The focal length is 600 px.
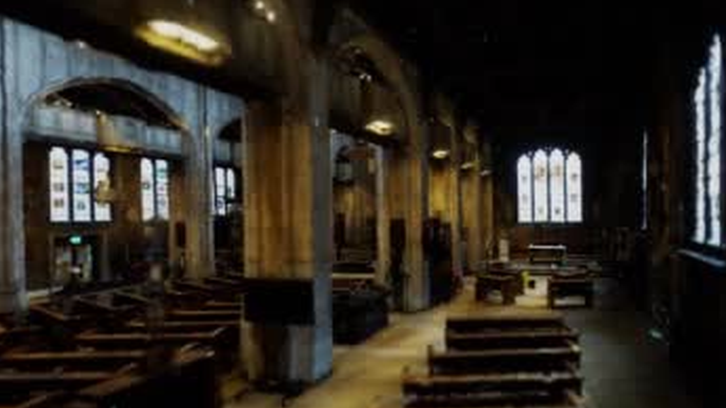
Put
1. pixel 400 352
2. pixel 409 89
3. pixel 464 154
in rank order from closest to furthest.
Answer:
pixel 400 352
pixel 409 89
pixel 464 154

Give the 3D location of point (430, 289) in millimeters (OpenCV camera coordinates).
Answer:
(1509, 1877, 13134)

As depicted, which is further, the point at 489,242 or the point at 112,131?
the point at 489,242

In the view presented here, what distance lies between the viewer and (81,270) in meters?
21.4

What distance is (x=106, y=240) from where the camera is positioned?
22.5 meters

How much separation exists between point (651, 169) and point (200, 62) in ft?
29.0

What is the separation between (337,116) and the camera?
30.2ft

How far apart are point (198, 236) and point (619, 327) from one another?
1229 cm

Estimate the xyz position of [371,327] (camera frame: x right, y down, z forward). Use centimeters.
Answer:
(17, 210, 1028)

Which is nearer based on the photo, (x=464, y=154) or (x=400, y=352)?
(x=400, y=352)

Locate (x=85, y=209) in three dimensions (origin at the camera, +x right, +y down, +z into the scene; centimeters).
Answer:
(-927, 20, 2173)

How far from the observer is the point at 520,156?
2742 centimetres

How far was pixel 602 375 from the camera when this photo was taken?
7130 millimetres

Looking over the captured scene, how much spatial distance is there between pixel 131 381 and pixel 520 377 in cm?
324

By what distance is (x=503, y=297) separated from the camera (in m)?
13.0

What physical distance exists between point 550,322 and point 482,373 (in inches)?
60.0

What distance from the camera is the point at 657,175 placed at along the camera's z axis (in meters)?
10.3

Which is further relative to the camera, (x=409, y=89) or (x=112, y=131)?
(x=112, y=131)

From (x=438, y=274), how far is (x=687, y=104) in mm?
7113

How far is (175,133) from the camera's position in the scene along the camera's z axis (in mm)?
20798

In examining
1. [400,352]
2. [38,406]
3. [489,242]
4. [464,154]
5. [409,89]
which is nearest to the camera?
[38,406]

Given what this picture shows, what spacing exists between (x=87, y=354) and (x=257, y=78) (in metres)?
3.37

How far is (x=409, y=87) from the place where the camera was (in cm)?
1196
